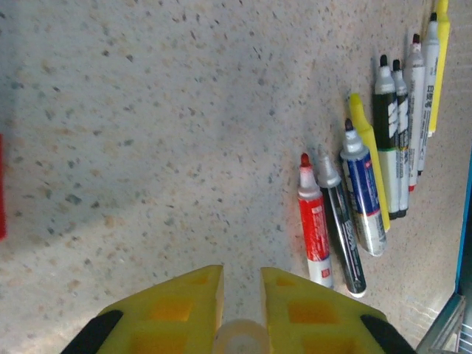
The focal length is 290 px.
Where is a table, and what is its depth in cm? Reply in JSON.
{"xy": [148, 110], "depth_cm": 11.3}
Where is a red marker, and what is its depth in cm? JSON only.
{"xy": [315, 236], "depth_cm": 17.7}
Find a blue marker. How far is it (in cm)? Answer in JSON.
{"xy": [363, 192], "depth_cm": 19.8}
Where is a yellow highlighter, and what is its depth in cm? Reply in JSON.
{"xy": [379, 180], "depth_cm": 21.1}
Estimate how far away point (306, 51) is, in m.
0.163
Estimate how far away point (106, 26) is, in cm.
9.9
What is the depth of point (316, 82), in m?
0.173
